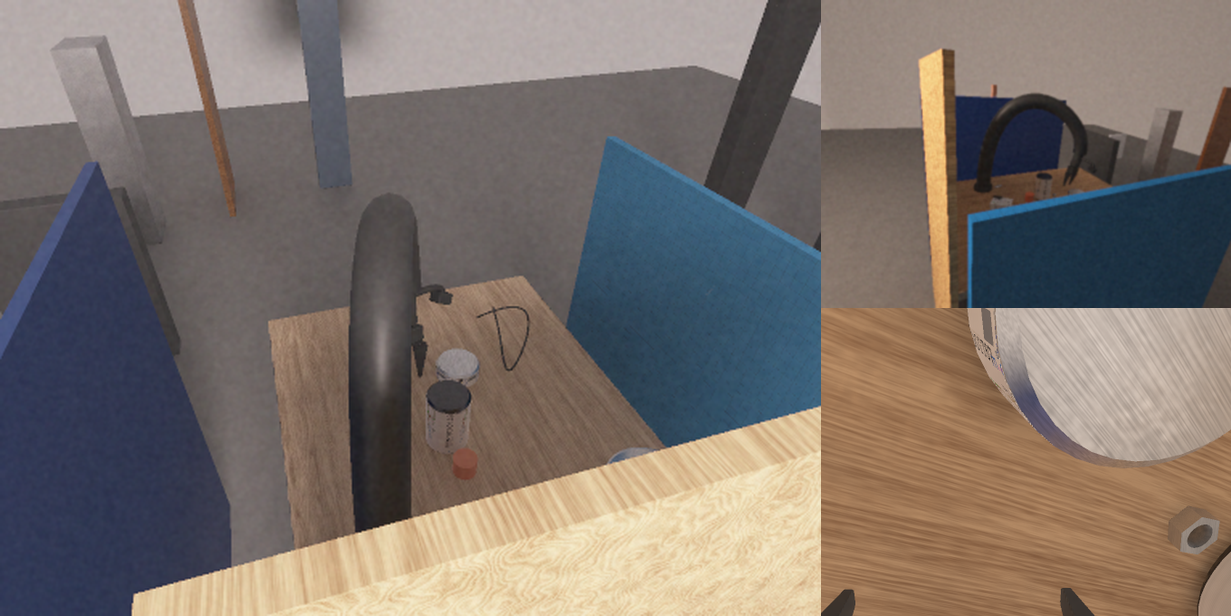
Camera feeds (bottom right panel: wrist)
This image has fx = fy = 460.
If you want to line up with the nut located at <1198, 536>, is it a left or a right move?
right

How far forward must the end effector still travel before its fingertips draw level with the nut located at <1198, 536> (m)? Number only.
0.046

